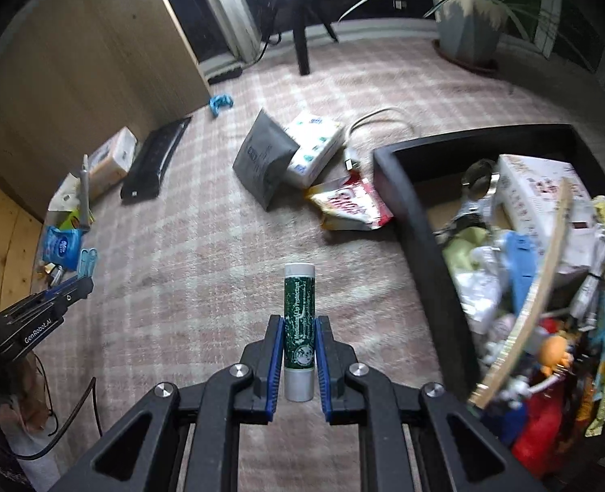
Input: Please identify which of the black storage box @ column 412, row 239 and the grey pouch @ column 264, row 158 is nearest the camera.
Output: black storage box
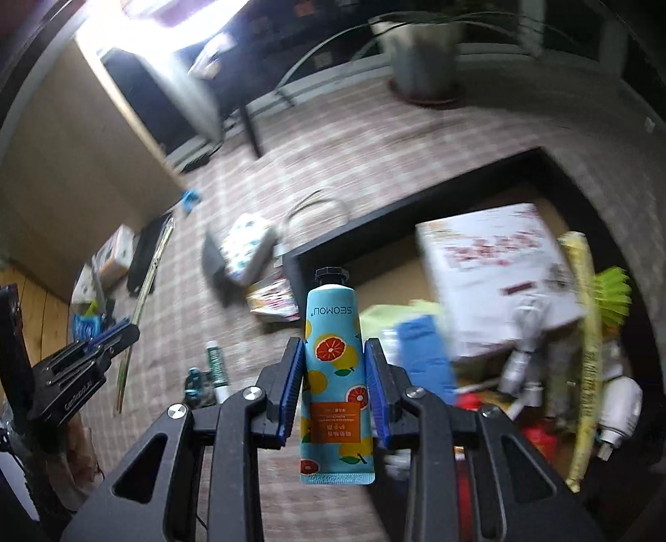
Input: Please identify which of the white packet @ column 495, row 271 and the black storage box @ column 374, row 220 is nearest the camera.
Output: white packet
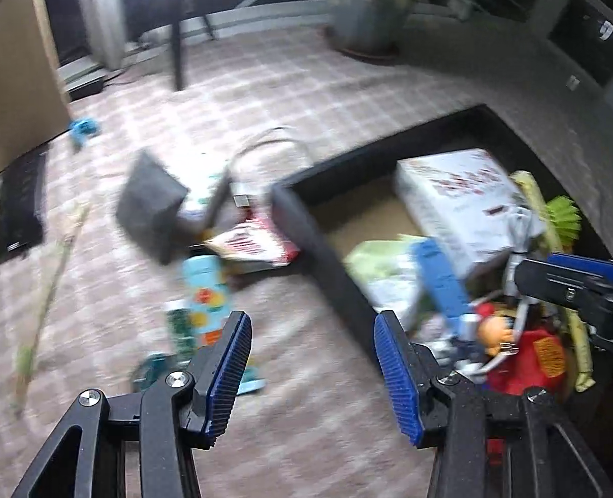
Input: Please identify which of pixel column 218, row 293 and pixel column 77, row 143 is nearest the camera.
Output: pixel column 218, row 293
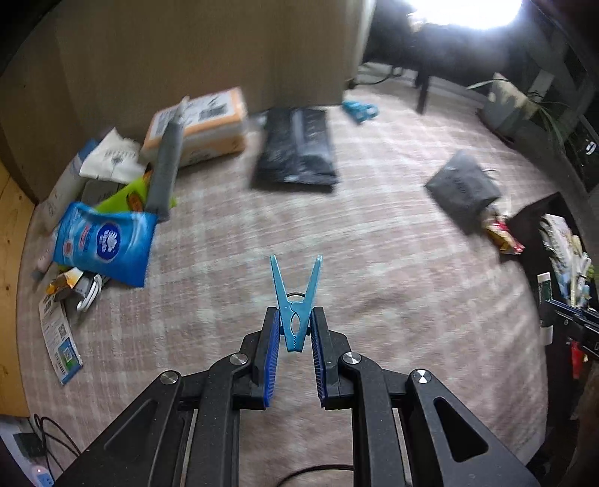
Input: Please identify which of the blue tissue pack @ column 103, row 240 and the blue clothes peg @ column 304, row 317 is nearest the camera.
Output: blue clothes peg
